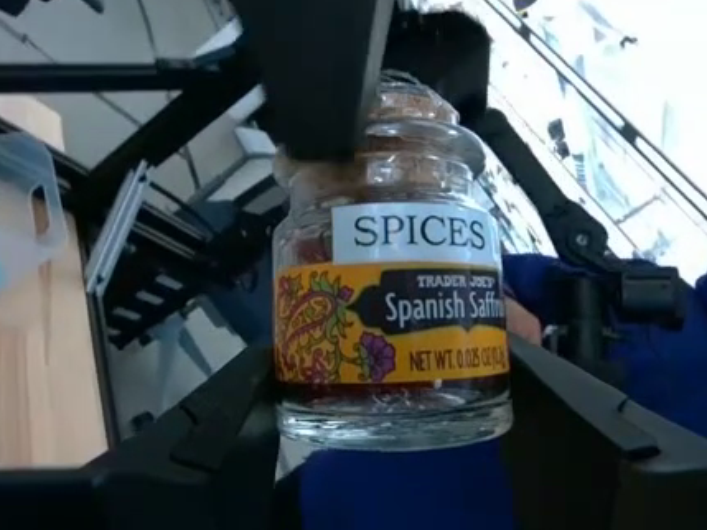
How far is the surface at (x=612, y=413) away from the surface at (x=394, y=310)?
Approximately 3.2 centimetres.
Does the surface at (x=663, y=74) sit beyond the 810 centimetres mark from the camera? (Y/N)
N
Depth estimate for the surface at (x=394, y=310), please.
I'd say 7.5 centimetres.
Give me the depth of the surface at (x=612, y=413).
The depth is 7.1 centimetres.
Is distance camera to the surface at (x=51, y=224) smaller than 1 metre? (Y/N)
Y
